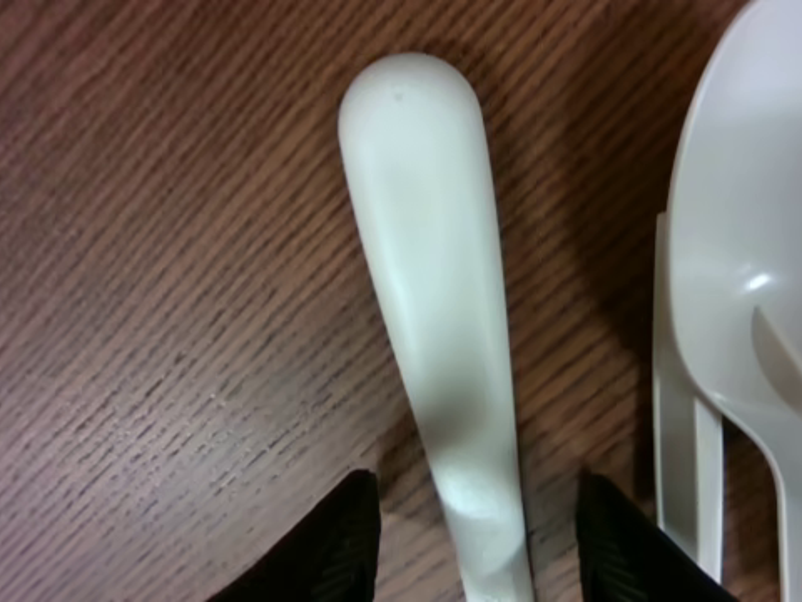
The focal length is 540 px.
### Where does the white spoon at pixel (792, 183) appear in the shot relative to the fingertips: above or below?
above

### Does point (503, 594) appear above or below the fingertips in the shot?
below

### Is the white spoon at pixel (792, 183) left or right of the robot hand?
right

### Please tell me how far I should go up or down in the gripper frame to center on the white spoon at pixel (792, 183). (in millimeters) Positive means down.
-54

